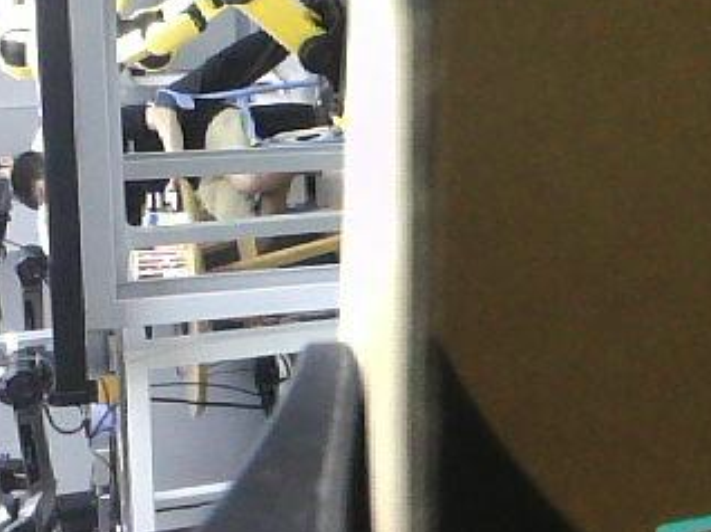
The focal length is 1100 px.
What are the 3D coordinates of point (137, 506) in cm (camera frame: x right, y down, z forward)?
(-35.8, 39.0, 188.8)

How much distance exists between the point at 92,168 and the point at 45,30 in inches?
8.29

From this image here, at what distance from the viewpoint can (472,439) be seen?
95 mm

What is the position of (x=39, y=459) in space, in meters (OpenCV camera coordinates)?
(-0.544, 0.328, 1.971)

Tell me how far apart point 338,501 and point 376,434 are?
1.3 centimetres

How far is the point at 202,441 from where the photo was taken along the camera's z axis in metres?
2.530

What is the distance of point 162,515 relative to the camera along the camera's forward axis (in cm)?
206.7

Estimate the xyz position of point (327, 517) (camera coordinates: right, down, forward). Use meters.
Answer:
(-0.002, 0.018, 0.085)

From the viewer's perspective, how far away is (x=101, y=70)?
150.6 centimetres

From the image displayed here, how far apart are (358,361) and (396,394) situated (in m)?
0.012

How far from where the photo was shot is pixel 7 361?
79.79 inches

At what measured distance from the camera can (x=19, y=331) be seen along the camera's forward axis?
217.1 cm

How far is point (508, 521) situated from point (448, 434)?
0.045ft

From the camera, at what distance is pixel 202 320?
180.3 centimetres

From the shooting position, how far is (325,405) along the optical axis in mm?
102

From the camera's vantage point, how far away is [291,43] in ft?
10.627
